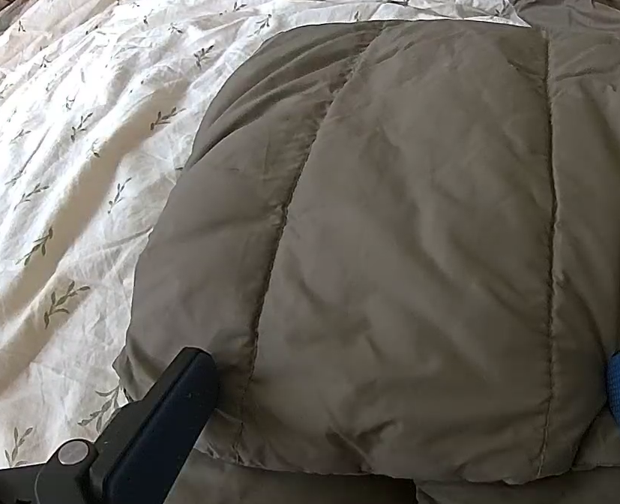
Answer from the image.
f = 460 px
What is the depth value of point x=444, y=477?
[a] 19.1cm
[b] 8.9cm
[b]

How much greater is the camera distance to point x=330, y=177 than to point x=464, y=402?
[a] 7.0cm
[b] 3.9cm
[b]

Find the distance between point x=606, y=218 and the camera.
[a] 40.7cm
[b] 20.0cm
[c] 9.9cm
[c]

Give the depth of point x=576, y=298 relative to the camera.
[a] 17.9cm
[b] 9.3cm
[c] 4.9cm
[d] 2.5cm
[b]

